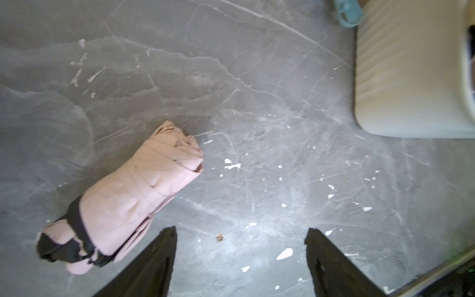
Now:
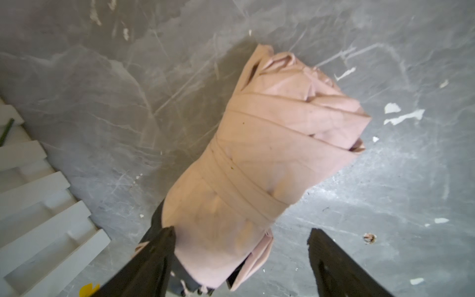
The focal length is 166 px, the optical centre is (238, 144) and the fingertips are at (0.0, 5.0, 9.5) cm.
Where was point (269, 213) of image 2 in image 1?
[149, 197]
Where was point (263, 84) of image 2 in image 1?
[160, 137]
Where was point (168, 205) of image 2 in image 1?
[88, 191]
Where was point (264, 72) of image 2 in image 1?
[162, 132]
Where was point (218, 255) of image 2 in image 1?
[112, 221]
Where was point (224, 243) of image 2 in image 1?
[118, 213]
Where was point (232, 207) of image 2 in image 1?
[130, 192]
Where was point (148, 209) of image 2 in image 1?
[58, 214]
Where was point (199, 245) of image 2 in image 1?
[101, 214]
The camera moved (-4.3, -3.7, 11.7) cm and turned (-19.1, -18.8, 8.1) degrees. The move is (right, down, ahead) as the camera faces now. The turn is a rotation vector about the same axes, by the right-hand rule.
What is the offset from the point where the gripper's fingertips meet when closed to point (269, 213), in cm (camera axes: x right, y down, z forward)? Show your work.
Match in image 1: (149, 197)
Lens distortion: small
Without the rotation = (149, 197) rotated by (19.1, 18.8, -8.1) degrees = (217, 144)
Parallax in y = 144 - 213 = -69 px
Pixels from centre = 144 - 144 = 0 px
Depth = (focal length · move down - pixels from centre · move ahead) / parallax = (166 · (-3.7) - 0 · 11.7) / (-69) = (-614.2 - 0) / (-69) = -614.2 / (-69) = 8.9 cm
Right of the camera ≈ 1.7 cm
Down from the camera ≈ 3.5 cm
Offset = (right, down, depth) - fingertips = (1.7, 3.5, 8.9) - (0.0, 5.0, 9.5) = (1.7, -1.5, -0.6) cm
Would closing now pinch that exact spot? maybe
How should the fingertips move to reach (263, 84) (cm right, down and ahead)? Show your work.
Match in image 1: (160, 137)
Lens distortion: small
Without the rotation = (160, 137) rotated by (19.1, 18.8, -8.1) degrees = (213, 89)
Parallax in x = 213 - 263 = -50 px
Pixels from centre = 213 - 238 = -25 px
Depth = (focal length · move right - pixels from centre · move ahead) / parallax = (166 · (-4.3) - (-25) · 11.7) / (-50) = (-713.8 - (-292.5)) / (-50) = -421.3 / (-50) = 8.4 cm
Right of the camera ≈ 1.3 cm
Down from the camera ≈ -2.8 cm
Offset = (right, down, depth) - fingertips = (1.3, -2.8, 8.4) - (0.0, 5.0, 9.5) = (1.3, -7.8, -1.1) cm
Would closing now pinch that exact spot? no
